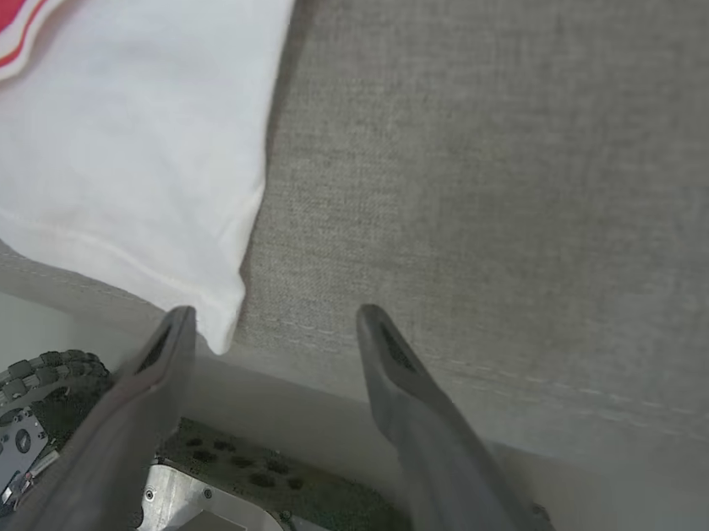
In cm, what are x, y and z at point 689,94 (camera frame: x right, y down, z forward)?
(6.6, -3.4, 8.9)

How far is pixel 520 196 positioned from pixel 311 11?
6.8 centimetres

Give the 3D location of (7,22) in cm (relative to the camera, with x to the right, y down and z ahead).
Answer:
(-12.3, -8.8, 12.6)

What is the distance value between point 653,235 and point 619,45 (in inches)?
1.57

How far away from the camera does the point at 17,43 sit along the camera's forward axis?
126 mm

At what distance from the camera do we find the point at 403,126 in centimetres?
10.4

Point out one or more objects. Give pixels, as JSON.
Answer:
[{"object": "white sleeve", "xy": [121, 156]}]

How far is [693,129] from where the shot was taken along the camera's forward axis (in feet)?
0.296

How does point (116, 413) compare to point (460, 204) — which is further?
point (460, 204)

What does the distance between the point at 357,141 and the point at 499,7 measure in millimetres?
41

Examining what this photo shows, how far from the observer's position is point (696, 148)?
0.298ft

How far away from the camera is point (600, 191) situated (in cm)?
9.7

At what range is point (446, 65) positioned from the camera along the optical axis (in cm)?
9.9

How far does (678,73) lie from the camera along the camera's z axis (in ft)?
0.291

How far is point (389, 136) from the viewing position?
106 millimetres

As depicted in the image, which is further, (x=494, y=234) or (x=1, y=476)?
(x=1, y=476)

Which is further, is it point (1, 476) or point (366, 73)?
point (1, 476)
